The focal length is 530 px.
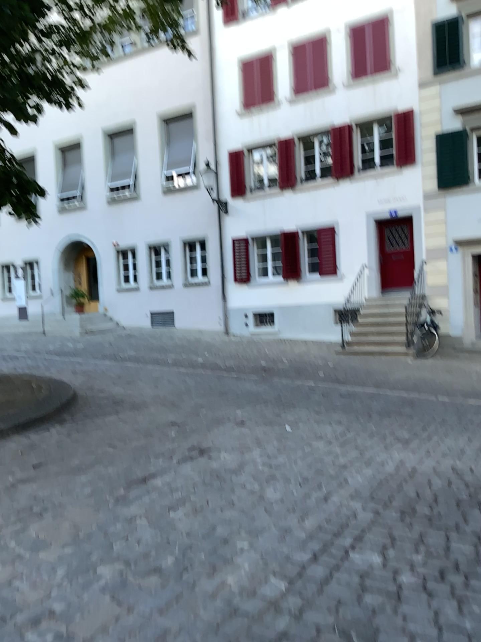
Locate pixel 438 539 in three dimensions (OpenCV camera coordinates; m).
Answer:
(1.13, 1.28, 3.04)

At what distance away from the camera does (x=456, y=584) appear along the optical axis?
254 cm

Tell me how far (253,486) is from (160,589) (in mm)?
1493

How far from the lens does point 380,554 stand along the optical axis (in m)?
2.84

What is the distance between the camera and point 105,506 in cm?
342

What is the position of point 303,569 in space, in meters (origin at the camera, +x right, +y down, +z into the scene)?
(0.32, 1.27, 2.66)

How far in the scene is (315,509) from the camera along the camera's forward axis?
3.47 m

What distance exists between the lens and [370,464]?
447 cm

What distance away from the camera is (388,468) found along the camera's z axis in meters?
4.34

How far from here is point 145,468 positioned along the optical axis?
4.17 meters

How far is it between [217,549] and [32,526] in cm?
112

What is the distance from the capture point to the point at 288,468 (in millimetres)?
4293

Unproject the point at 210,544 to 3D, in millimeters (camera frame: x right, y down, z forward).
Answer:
(-158, 1252, 2908)

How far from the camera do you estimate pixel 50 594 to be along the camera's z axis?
2.39m
